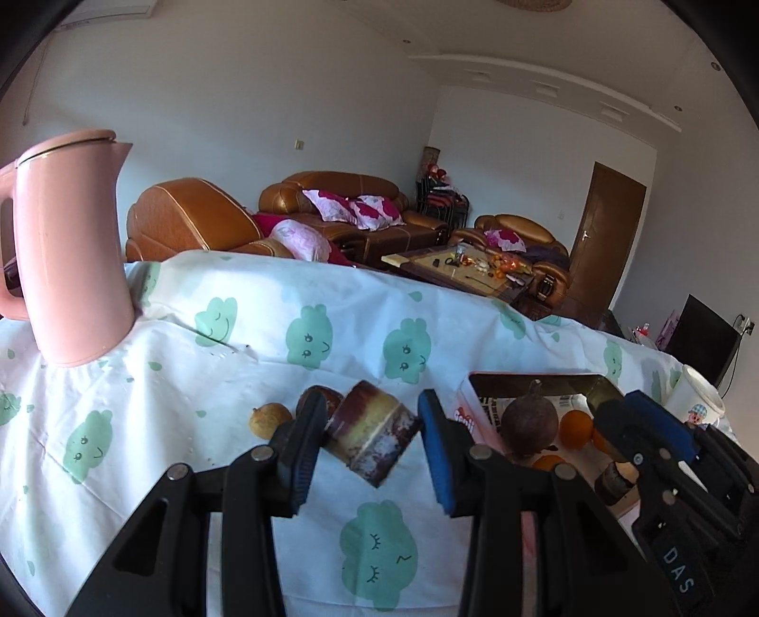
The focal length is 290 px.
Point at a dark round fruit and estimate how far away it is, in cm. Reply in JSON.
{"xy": [529, 422], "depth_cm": 18.3}
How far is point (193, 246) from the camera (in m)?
0.89
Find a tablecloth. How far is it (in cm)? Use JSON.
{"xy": [238, 380], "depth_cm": 22.0}
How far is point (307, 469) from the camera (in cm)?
8.2
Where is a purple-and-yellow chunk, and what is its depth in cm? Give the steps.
Location: (372, 432)
Endpoints: (336, 409), (402, 454)
Apparent size = √((402 - 336)² + (454 - 409)²) = 80 px
Real size ≈ 2.8 cm
Depth = focal length · real size / apparent size = 290 · 2.8 / 80 = 10.2 cm
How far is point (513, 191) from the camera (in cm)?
359.4
